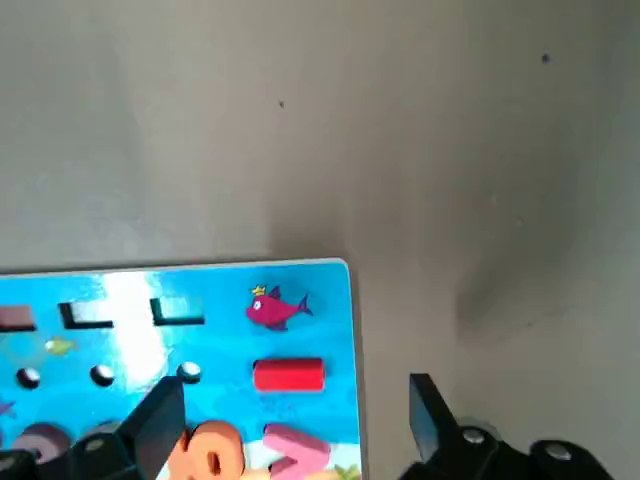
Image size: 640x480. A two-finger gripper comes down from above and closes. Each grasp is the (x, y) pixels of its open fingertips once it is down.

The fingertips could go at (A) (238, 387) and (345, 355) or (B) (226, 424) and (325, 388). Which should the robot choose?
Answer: A

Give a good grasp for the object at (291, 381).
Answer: [[286, 339], [293, 403]]

